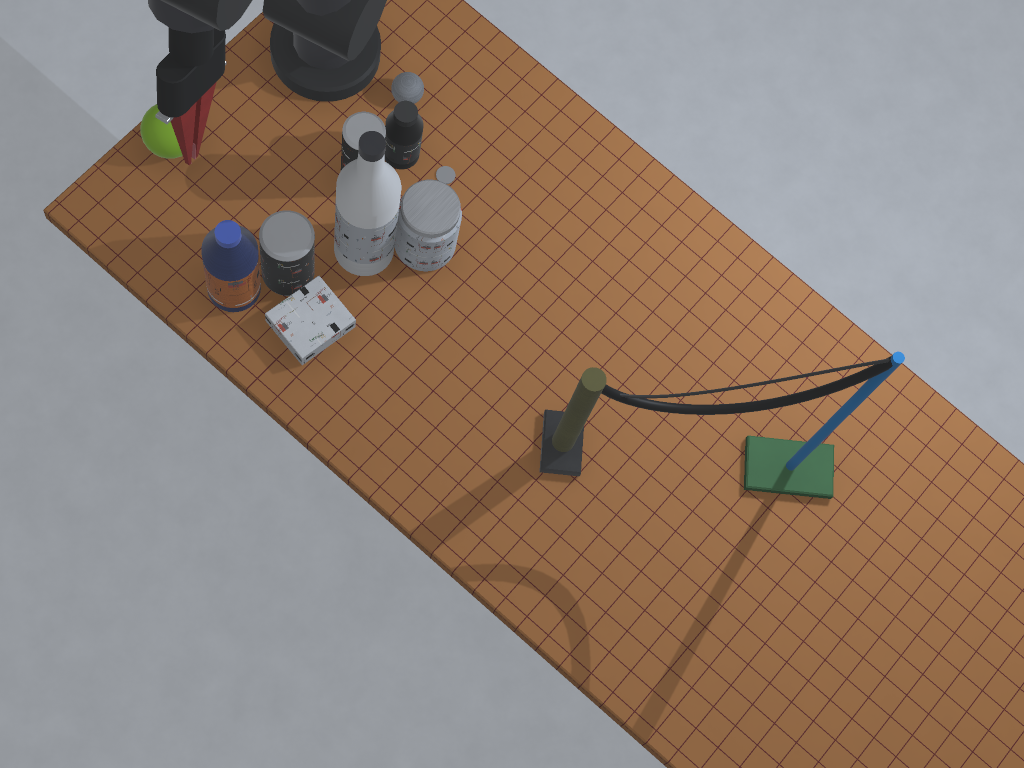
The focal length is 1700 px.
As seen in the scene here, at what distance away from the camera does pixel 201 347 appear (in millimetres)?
2102

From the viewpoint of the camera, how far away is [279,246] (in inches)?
79.72

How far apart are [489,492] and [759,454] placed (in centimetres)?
34.1

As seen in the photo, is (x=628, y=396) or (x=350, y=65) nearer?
(x=628, y=396)

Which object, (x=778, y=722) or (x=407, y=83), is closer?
(x=778, y=722)

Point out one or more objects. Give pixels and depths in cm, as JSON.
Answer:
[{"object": "can", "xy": [287, 252], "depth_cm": 202.4}, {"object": "box", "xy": [310, 320], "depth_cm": 210.0}]

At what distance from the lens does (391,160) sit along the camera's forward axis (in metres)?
2.19

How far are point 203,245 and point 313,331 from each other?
17.7 centimetres

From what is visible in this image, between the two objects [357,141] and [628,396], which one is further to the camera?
[357,141]

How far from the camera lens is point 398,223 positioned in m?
2.09

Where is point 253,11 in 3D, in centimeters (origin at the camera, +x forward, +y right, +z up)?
(307.5, -46.7, 67.2)

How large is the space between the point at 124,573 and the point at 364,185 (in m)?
1.05

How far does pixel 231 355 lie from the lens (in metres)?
2.10

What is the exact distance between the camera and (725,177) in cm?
307.7

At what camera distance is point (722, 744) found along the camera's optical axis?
2021mm

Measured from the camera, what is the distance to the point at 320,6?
204.9 cm

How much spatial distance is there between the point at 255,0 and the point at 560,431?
1388mm

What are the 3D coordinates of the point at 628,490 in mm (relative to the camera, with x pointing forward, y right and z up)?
(2107, 144, -132)
